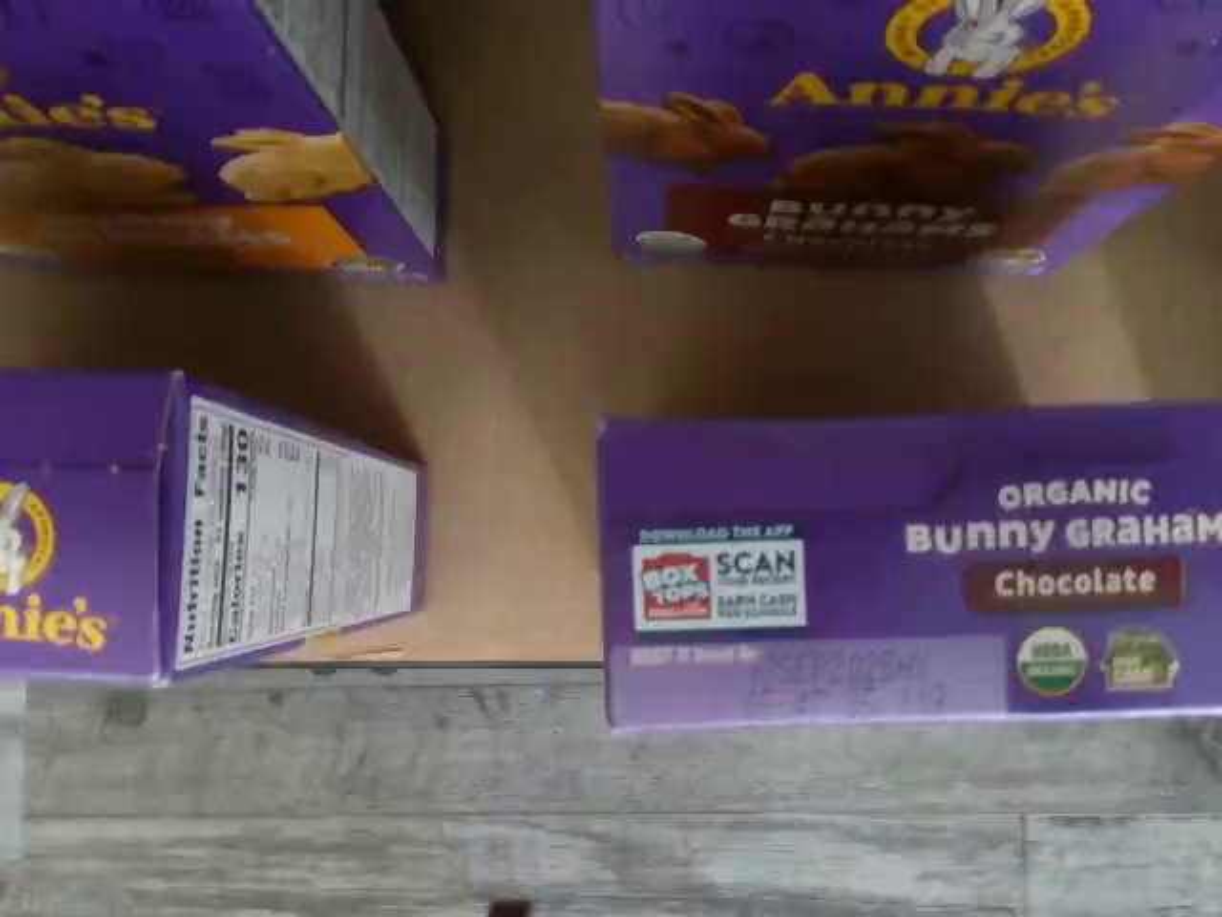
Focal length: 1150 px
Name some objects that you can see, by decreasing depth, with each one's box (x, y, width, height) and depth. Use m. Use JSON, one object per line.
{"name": "purple cracker box", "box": [598, 0, 624, 273], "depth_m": 0.248}
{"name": "purple cracker box", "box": [0, 0, 441, 281], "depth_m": 0.243}
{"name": "purple cracker box", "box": [0, 371, 424, 313], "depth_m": 0.169}
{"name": "purple cracker box", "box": [598, 405, 624, 325], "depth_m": 0.165}

